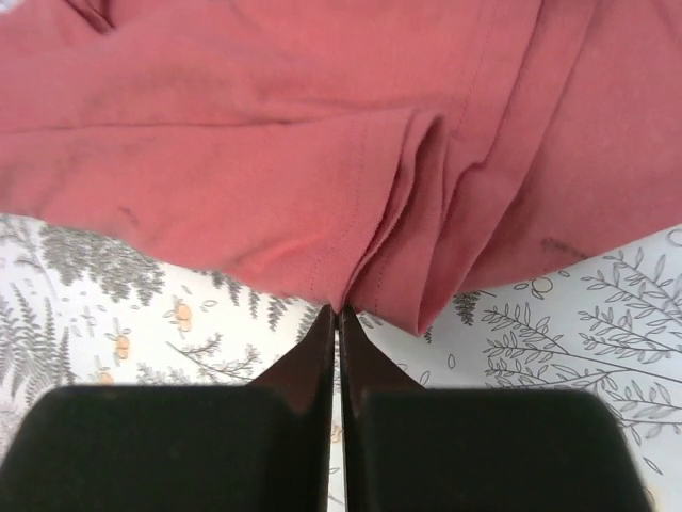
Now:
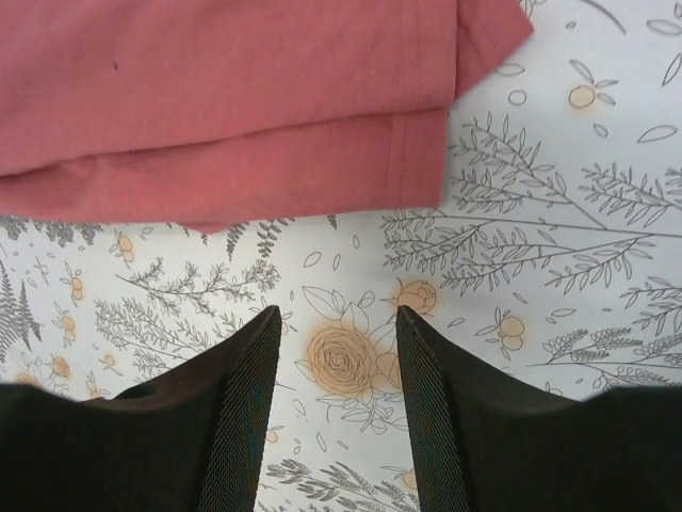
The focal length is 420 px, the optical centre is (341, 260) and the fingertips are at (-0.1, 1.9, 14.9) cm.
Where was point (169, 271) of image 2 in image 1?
[227, 350]
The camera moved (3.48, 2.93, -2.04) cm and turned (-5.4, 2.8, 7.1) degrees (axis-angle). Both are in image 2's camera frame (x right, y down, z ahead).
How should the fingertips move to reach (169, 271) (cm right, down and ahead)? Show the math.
Same point in image 1: (227, 350)
Lens distortion: small
Without the rotation = (227, 350) rotated by (5.4, -2.8, -7.1) degrees = (216, 325)
Shift in y = 325 − 271 = 54 px
Pixels from centre = 325 − 260 = 65 px
Depth = (focal length × move down − pixels from centre × move ahead) / shift = (420 × 2.93 − 65 × (-2.04)) / 54 = (1230.6 − (-132.6)) / 54 = 1363.2 / 54 = 25.2 cm
Right of the camera = (x − centre x) × depth / focal length = (169 − 341) × 25.2 / 420 = -10.3 cm
Down from the camera = (y − centre y) × depth / focal length = (271 − 260) × 25.2 / 420 = 0.7 cm
Offset = (right, down, depth) − fingertips = (-10.3, 0.7, 25.2) − (-0.1, 1.9, 14.9) = (-10.2, -1.2, 10.3) cm
Would the fingertips close on that exact spot? no
